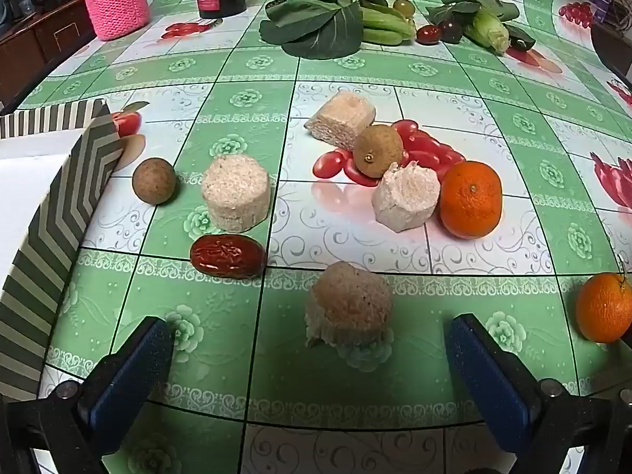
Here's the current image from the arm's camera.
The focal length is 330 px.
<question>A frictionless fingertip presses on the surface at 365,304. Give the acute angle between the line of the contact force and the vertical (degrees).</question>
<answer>10</answer>
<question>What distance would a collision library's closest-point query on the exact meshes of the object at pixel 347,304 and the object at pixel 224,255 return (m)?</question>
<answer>0.021</answer>
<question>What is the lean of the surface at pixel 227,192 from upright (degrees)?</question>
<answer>80</answer>
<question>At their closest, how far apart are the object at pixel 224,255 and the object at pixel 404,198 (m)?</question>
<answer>0.049</answer>
